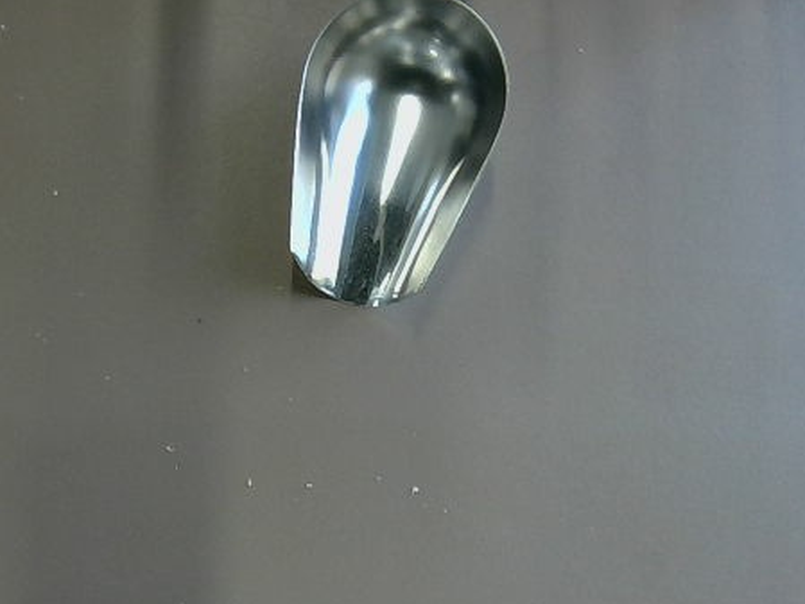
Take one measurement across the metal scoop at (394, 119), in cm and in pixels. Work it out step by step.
True span: about 9.3 cm
Edge pixels: (299, 108), (495, 132)
Apparent span = sqrt((495 - 299)^2 + (132 - 108)^2) = 197 px
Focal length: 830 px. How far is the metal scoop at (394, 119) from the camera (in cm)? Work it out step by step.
Distance from the camera = focal length * true span / apparent span = 830 * 9.3 / 197 = 39.2 cm
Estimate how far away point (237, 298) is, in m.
0.41
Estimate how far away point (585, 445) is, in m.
0.41
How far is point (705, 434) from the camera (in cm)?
41.2
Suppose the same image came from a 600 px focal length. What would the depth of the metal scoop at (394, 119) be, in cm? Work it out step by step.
Distance from the camera = focal length * true span / apparent span = 600 * 9.3 / 197 = 28.3 cm
